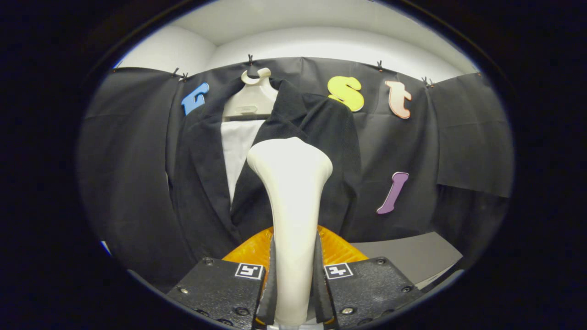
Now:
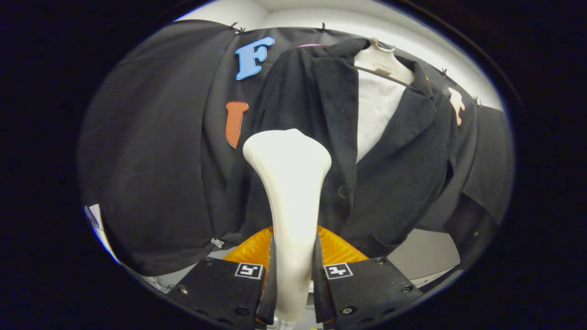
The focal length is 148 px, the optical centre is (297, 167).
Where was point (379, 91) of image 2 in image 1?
[239, 139]
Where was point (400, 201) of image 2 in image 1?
hidden
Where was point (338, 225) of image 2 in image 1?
hidden
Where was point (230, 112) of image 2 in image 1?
hidden
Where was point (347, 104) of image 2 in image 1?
[213, 162]
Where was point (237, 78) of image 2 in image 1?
hidden
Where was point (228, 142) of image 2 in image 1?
hidden
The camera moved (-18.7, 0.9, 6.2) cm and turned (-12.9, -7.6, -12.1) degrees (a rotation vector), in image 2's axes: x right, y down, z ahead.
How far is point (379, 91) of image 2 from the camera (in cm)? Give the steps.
In image 1: (239, 139)
Lens distortion: too large to triangulate
Depth ≈ 18.1 cm
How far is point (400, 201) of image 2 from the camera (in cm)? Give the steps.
In image 1: hidden, so can't triangulate
Depth ≈ 19.6 cm
